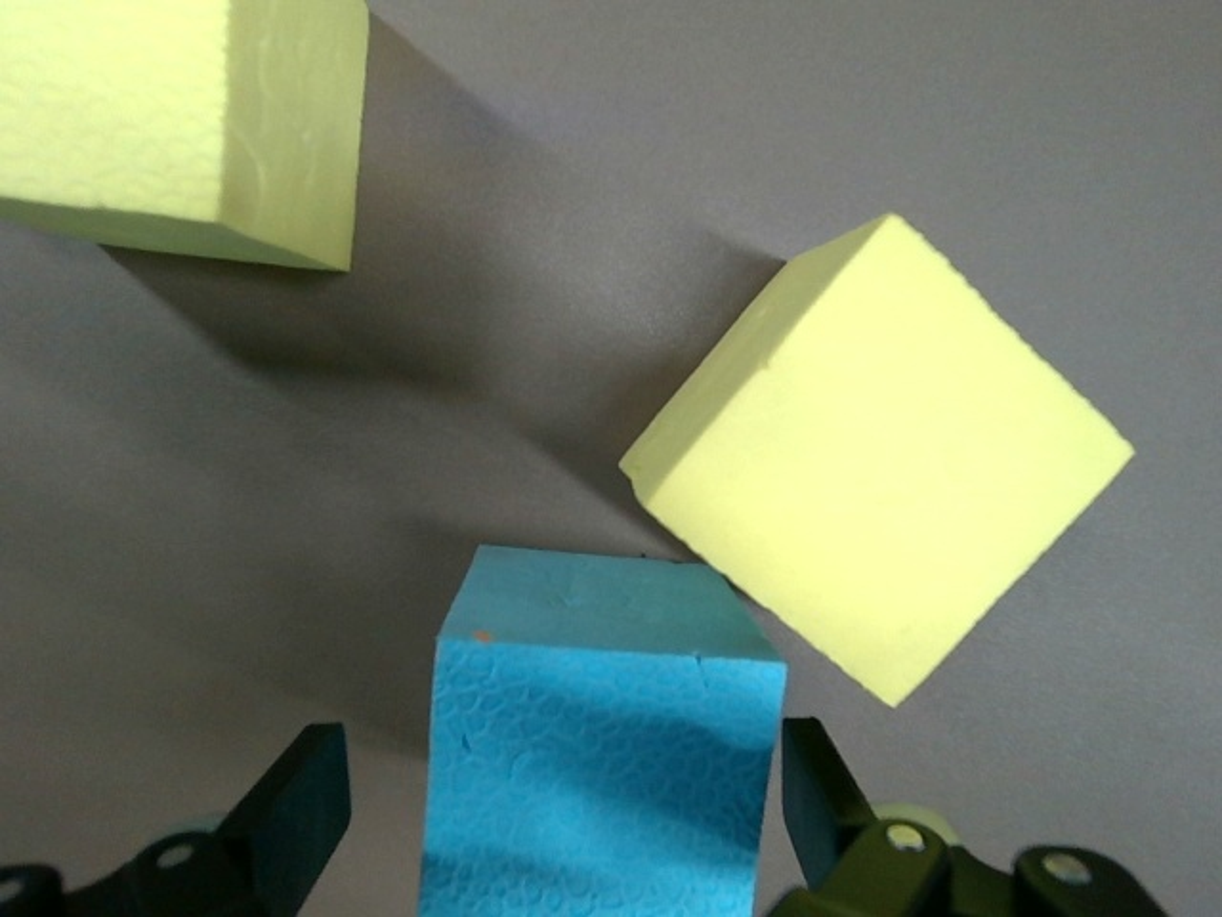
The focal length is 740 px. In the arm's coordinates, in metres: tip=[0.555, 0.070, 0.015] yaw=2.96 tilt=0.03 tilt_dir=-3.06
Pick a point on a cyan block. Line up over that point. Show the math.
Cyan block: at (602, 755)
Going straight down, the gripper lands at: (566, 730)
Offset right in the image ≈ 0.007 m
Offset up in the image ≈ 0.017 m (as if seen from straight overhead; perspective puts the point's pixel below the landing spot)
Image right, in the arm's axes = (cos(yaw), sin(yaw)) = (cos(2.96), sin(2.96)) = (-0.984, 0.181)
Image up, in the arm's axes = (-sin(yaw), cos(yaw)) = (-0.181, -0.984)
Move = offset right × image right + offset up × image up = 0.007 × (-0.984, 0.181) + 0.017 × (-0.181, -0.984) = (-0.010, -0.015) m
New position = tip + move = (0.555, 0.070) + (-0.010, -0.015) = (0.545, 0.055) m
Distance to move = √((-0.010)² + (-0.015)²) = 0.018 m
Lined up before moving (within 0.02 m)? 0.018 < 0.02, so yes
